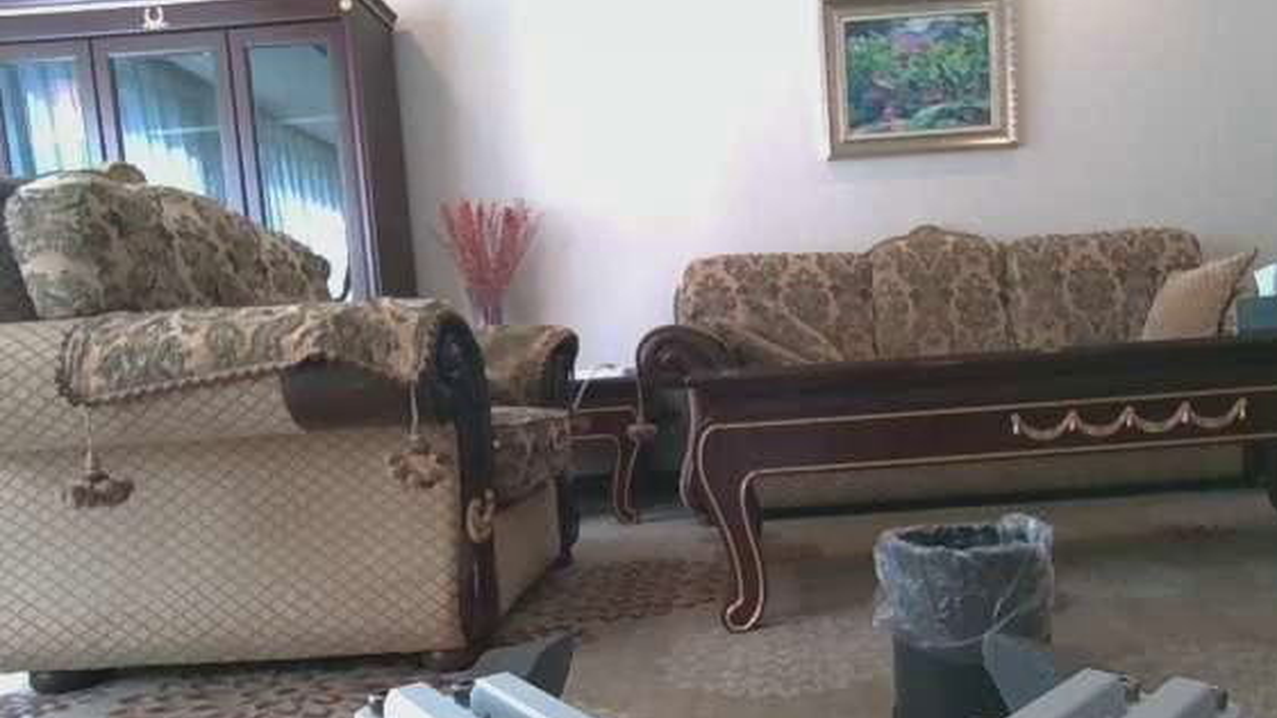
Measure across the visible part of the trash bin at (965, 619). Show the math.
Real size ≈ 21.9 cm
Edge pixels: (875, 619), (1048, 619)
Size in pixels = 1048 - 875 = 173 px
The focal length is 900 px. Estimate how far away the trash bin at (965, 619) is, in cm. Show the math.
Depth = focal length × real size / size in pixels = 900 × 21.9 / 173 = 113.9 cm
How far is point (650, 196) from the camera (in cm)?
368.6
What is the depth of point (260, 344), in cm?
137.9
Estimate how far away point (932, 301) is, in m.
3.401
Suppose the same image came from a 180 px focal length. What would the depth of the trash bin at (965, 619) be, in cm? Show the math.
Depth = focal length × real size / size in pixels = 180 × 21.9 / 173 = 22.8 cm
